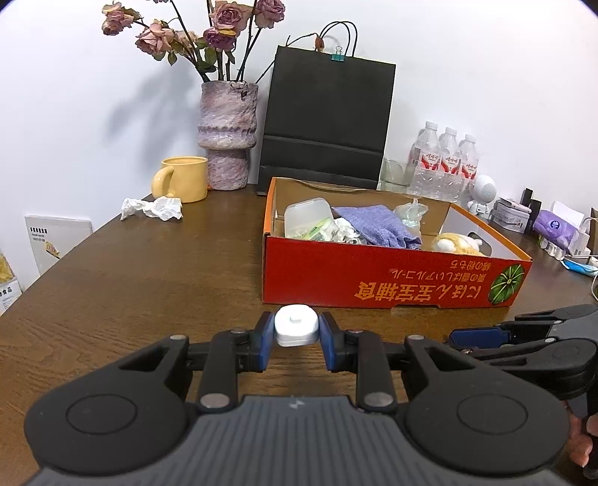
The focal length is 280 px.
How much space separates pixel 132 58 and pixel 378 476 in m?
0.892

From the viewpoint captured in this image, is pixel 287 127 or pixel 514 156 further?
pixel 514 156

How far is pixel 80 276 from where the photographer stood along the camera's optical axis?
0.832 ft

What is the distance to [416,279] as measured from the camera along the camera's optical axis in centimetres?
25.6

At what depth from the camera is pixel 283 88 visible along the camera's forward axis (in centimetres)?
49.7

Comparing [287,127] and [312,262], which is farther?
[287,127]

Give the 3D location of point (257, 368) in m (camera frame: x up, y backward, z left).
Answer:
(-0.043, -0.095, 0.015)

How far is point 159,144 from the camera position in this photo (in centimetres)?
64.9

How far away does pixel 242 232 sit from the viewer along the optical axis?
0.407 m

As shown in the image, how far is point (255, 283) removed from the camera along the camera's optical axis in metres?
0.294

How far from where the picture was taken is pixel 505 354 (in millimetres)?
125

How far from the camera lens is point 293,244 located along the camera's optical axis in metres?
0.231

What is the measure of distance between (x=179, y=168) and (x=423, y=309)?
453mm

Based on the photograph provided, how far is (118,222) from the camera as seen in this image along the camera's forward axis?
391 millimetres

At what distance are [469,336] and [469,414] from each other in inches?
7.50

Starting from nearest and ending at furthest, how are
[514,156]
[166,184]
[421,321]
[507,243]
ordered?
[421,321], [507,243], [166,184], [514,156]

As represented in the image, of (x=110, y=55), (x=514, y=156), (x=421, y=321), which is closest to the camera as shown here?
(x=421, y=321)

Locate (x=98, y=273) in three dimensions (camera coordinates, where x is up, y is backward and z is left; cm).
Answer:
(-2.6, -26.5, 23.2)

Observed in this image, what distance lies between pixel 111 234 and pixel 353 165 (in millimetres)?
477

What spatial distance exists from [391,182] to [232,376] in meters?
0.660

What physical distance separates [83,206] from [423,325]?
0.978 meters

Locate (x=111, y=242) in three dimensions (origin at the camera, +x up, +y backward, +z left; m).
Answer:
(0.012, -0.333, 0.262)
